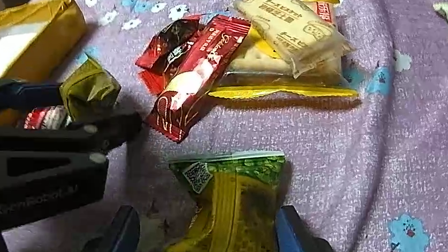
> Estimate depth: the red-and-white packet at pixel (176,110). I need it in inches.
7 inches
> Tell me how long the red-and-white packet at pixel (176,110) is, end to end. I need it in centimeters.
8 centimeters
